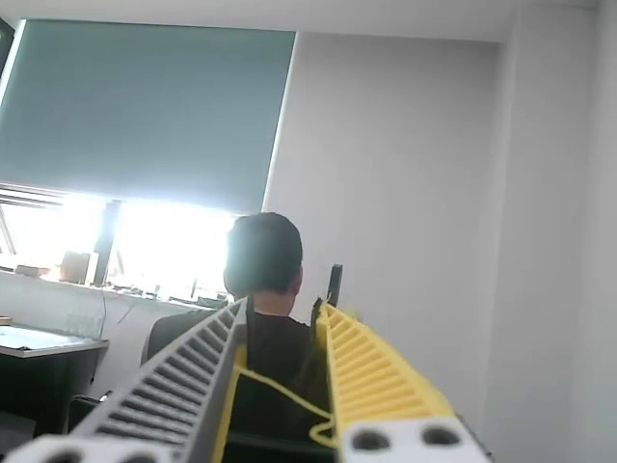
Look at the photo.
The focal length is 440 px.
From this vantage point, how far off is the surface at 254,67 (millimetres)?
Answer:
2177
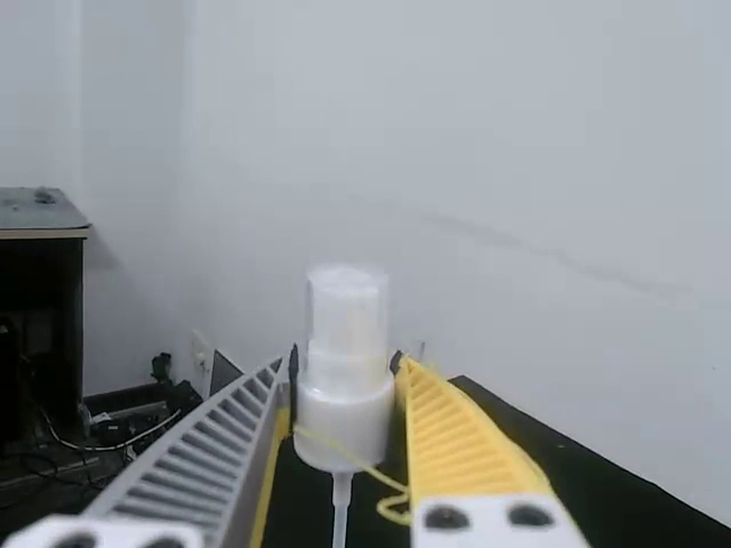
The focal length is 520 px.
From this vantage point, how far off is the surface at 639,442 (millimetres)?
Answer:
606
